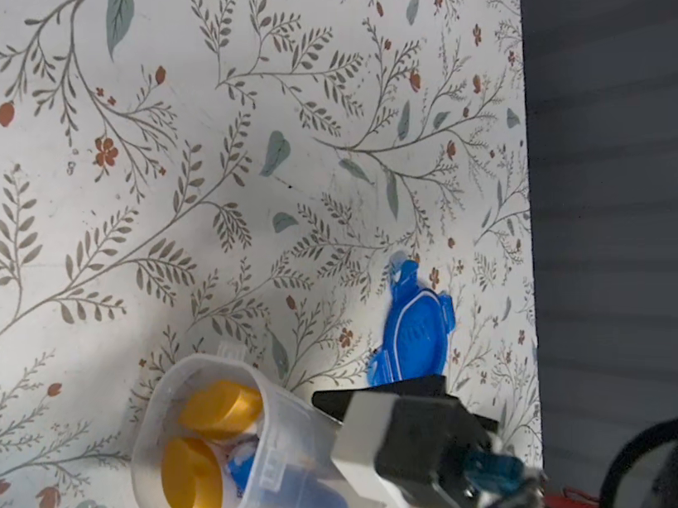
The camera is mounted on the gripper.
### the depth at the spot at 151,256?
a: 11 inches b: 2 inches c: 22 inches d: 5 inches
a

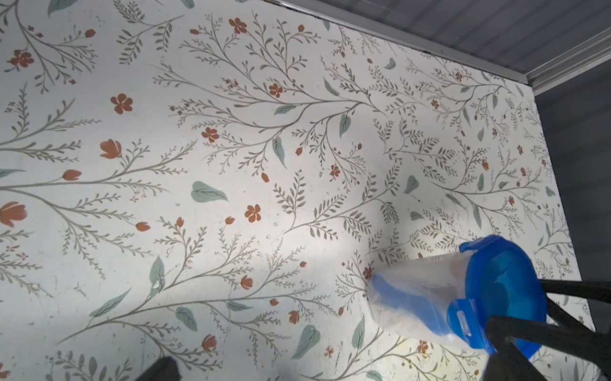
### the depth at the spot at 335,332?
a: 13 inches b: 19 inches c: 28 inches
a

